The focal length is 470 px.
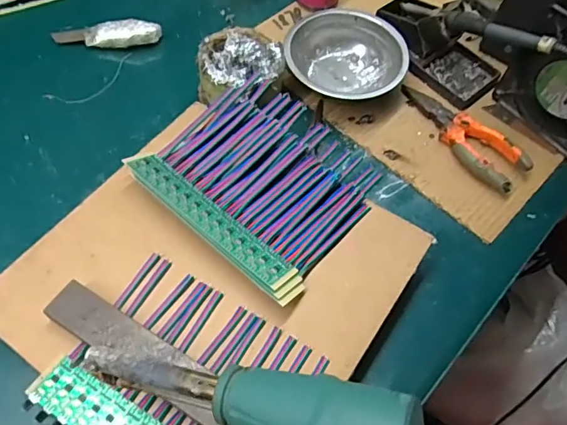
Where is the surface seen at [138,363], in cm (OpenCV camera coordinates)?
(-7.4, 7.7, 24.2)

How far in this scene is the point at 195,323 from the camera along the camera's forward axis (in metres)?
0.34

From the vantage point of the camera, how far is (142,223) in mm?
391

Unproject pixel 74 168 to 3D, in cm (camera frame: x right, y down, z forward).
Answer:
(-20.2, -4.2, 45.8)

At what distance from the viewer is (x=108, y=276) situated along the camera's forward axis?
36.9cm

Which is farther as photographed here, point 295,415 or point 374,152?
point 374,152

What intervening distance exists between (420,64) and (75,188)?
0.39 metres

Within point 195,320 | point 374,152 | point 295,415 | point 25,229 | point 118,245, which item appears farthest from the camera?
point 374,152

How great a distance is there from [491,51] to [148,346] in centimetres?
51.1

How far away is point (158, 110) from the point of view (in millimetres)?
502

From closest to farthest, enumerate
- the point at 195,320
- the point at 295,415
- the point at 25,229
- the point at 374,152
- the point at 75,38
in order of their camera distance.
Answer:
the point at 295,415 → the point at 195,320 → the point at 25,229 → the point at 374,152 → the point at 75,38

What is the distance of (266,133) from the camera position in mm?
426

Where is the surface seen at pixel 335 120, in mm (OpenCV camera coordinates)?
(56, -98, 508)

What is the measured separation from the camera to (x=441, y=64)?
55.0 cm

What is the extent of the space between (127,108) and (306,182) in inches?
8.67

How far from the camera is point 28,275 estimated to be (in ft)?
1.19

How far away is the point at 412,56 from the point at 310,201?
249mm

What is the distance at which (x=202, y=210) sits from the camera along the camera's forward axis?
0.38 meters

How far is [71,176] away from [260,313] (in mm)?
237

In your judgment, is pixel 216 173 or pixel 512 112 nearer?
pixel 216 173

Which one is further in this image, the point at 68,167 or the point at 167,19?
the point at 167,19

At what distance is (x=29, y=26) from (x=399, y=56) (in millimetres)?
429

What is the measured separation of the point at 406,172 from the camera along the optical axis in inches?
18.84
